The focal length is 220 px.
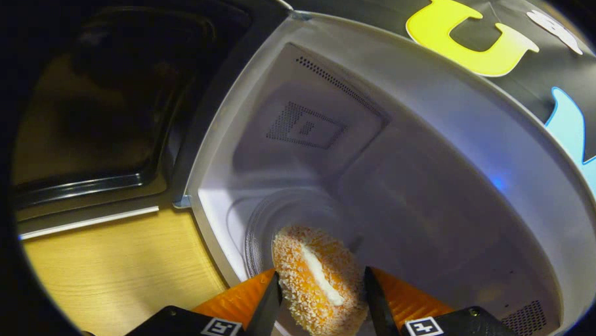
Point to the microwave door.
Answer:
(99,94)

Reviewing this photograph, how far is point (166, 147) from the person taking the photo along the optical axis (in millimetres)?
149

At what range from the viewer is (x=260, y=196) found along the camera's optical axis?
0.736 ft

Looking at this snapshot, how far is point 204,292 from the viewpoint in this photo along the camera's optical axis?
0.472 ft

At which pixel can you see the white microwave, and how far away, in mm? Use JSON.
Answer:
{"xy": [467, 140], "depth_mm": 54}

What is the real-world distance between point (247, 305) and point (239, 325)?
2.5 cm

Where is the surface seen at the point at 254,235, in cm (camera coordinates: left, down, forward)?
(4.2, 7.0, 18.4)

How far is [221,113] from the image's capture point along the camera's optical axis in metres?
0.150

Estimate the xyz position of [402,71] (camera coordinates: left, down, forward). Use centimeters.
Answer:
(-4.0, -4.5, 6.9)

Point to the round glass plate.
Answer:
(270, 219)

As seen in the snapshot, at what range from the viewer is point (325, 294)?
0.351 ft

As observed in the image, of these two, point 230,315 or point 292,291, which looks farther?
point 292,291

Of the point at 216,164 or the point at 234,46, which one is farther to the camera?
the point at 216,164

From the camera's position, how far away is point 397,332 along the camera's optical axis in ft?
0.180

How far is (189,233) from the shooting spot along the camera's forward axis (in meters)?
0.188

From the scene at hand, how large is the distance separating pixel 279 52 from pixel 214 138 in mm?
88

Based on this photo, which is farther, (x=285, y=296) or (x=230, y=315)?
(x=285, y=296)

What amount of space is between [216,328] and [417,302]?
98 mm

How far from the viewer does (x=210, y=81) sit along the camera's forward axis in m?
0.130

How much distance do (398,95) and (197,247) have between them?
21.6 centimetres
